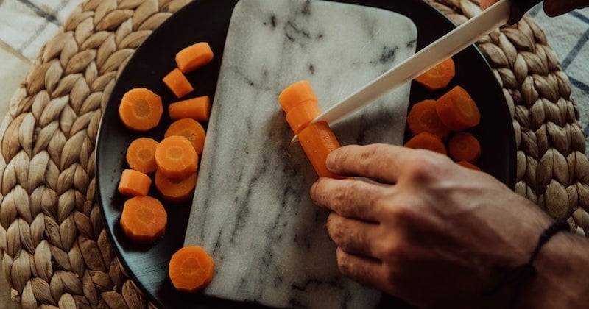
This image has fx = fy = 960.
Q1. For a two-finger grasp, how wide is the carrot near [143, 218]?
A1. 1.3in

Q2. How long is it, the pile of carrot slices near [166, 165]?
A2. 6.6in

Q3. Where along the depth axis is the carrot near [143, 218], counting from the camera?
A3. 26.2in

